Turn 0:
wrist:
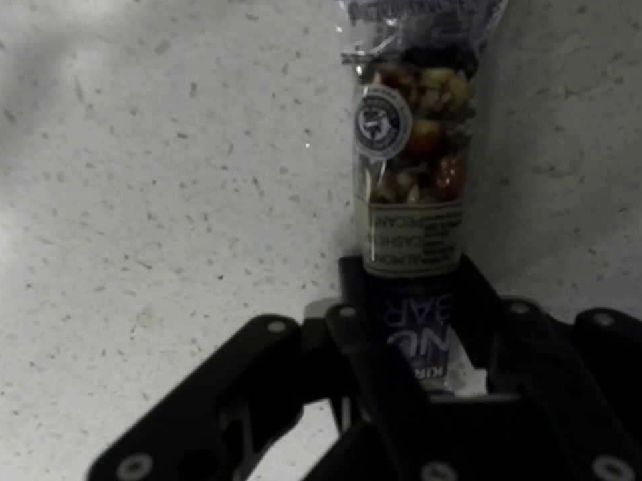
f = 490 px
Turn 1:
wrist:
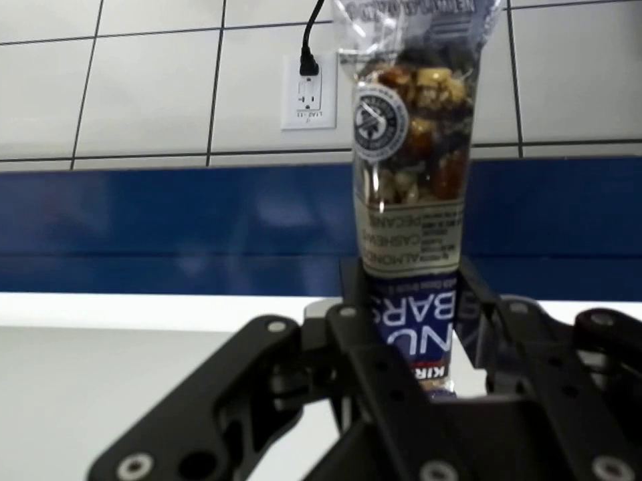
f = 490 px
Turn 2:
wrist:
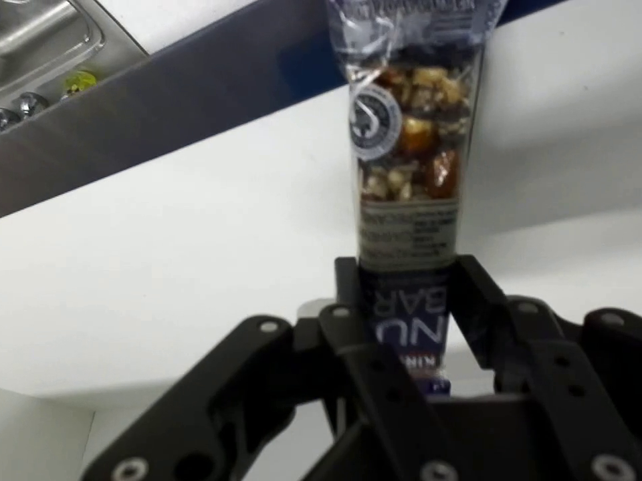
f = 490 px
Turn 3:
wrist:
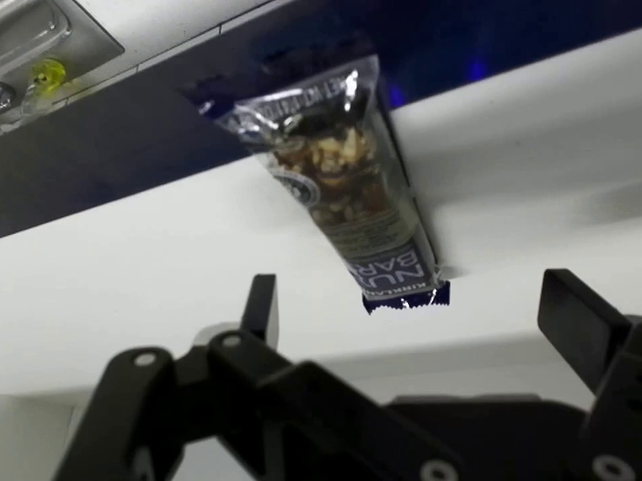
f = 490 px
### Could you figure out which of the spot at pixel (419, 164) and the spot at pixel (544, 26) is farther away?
The spot at pixel (419, 164)

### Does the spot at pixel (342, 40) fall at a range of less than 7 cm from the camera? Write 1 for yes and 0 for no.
0

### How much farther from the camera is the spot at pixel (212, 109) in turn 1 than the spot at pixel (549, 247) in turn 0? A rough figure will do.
52 cm

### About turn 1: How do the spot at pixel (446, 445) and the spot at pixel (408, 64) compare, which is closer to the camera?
The spot at pixel (446, 445)

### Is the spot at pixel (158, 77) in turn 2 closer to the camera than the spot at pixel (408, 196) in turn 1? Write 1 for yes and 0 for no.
0

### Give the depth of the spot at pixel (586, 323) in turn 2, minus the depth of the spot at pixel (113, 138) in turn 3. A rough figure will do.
-8 cm

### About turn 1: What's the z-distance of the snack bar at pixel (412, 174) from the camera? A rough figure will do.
Approximately 13 cm

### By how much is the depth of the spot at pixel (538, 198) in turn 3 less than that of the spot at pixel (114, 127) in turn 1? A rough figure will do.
50 cm

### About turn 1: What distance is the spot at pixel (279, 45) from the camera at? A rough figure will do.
Approximately 70 cm

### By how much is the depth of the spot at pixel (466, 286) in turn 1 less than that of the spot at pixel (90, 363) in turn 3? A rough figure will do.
24 cm

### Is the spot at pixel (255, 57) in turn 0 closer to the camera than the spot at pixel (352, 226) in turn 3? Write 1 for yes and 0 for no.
1

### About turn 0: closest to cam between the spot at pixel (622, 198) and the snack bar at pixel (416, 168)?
The snack bar at pixel (416, 168)

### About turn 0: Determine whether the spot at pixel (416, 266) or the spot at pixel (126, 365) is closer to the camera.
The spot at pixel (416, 266)

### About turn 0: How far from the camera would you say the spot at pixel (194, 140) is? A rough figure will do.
Approximately 15 cm

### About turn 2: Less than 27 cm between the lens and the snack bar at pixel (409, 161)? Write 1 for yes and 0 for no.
1

